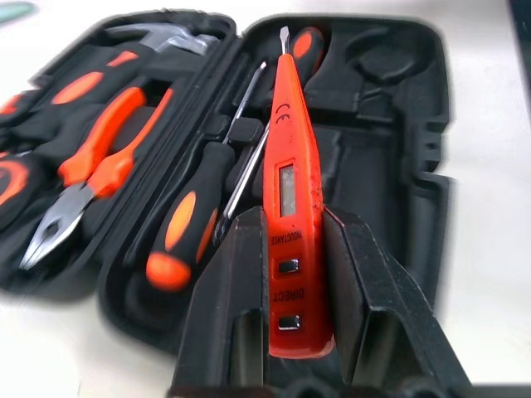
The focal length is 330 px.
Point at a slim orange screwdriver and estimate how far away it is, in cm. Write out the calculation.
Position in the image: (291, 190)
Endpoints: (263, 194), (322, 191)
Span in the image = √((322 − 263)² + (194 − 191)²) = 59 px
Actual span ≈ 1.8 cm
Depth = focal length × actual span / span in the image = 330 × 1.8 / 59 = 10.1 cm
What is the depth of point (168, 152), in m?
0.18
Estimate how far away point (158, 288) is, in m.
0.14
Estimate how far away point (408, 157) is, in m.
0.16
